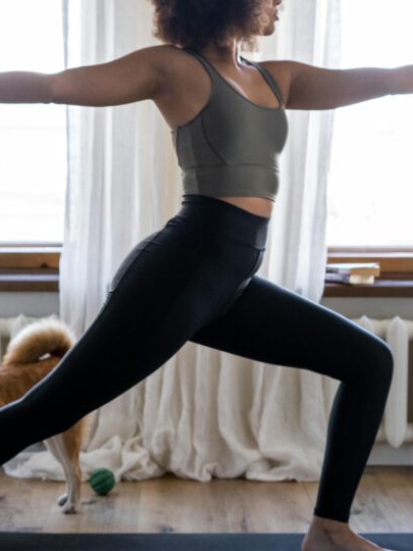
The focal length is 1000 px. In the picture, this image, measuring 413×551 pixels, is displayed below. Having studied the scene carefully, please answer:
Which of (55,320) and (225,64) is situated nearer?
(225,64)

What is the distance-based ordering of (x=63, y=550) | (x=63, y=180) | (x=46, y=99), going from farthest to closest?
(x=63, y=180) > (x=63, y=550) > (x=46, y=99)

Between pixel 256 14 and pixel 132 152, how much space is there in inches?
47.8

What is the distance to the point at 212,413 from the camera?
330 cm

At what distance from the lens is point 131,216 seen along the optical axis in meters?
3.23

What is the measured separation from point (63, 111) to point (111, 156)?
39cm

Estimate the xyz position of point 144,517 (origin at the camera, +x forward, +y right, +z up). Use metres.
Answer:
(2.83, -0.17, -0.68)

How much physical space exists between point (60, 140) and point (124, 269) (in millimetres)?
1632

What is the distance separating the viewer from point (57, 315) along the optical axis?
339 centimetres

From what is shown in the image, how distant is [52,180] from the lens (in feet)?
11.7

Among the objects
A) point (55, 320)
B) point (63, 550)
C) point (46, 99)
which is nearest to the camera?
point (46, 99)

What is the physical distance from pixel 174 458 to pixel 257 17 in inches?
64.8

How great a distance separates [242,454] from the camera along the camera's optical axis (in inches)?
127

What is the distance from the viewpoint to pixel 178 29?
207 centimetres

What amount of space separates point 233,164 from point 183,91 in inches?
7.0

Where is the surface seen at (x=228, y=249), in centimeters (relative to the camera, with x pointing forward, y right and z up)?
(204, 5, 5)

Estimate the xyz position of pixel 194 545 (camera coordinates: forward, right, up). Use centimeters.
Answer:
(250, -3, -67)

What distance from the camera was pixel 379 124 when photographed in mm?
3541

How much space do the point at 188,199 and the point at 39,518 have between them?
120 centimetres

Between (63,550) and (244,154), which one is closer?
(244,154)

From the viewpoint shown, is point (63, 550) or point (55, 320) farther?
point (55, 320)

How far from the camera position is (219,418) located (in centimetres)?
326

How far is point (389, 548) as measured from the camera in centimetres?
247
